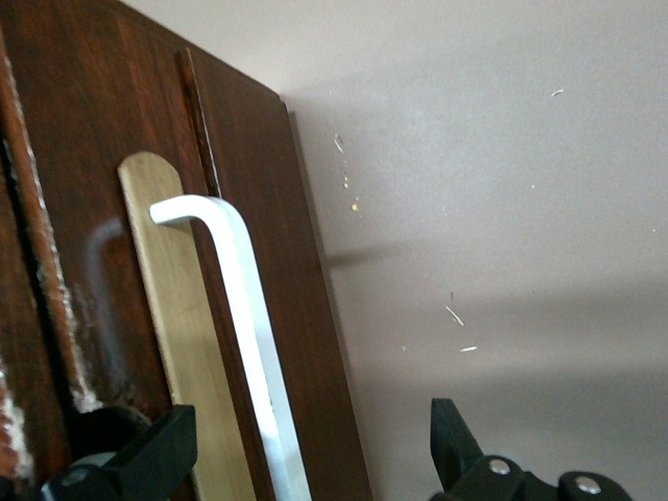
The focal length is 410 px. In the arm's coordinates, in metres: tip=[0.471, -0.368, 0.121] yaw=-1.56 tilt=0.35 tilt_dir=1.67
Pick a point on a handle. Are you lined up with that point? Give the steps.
Handle: at (225, 224)
Spot straight below the gripper: (311, 407)
Offset right in the image ≈ -0.020 m
Offset up in the image ≈ 0.075 m
Image right, in the arm's axes = (cos(yaw), sin(yaw)) = (cos(-1.56), sin(-1.56)) = (0.011, -1.000)
Image up, in the arm's axes = (-sin(yaw), cos(yaw)) = (1.000, 0.011)
Move = offset right * image right + offset up * image up = -0.020 * (0.011, -1.000) + 0.075 * (1.000, 0.011) = (0.075, 0.021) m
New position = tip + move = (0.471, -0.368) + (0.075, 0.021) = (0.546, -0.347) m
Length of the move = sqrt(0.075^2 + 0.021^2) = 0.078 m
Lined up (within 0.02 m)? 0.078 >= 0.02, so no
